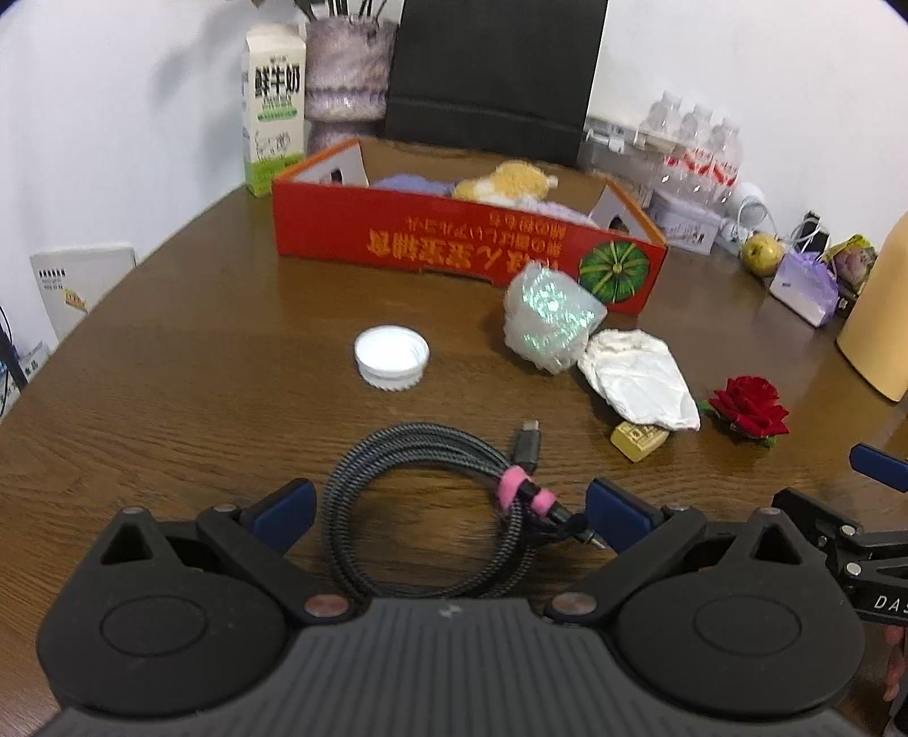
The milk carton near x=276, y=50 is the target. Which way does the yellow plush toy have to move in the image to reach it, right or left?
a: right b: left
b: left
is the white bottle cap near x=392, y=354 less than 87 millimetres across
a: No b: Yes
b: Yes
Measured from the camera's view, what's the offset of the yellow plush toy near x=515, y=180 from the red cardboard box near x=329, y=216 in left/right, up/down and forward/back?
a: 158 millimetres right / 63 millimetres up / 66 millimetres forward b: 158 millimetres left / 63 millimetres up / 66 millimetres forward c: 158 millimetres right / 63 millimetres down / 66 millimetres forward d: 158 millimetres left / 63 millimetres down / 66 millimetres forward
a: 158 millimetres right / 63 millimetres up / 66 millimetres forward
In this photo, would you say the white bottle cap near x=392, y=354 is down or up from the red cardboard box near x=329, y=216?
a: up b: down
b: down
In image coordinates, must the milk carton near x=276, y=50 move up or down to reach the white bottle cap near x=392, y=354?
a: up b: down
b: down
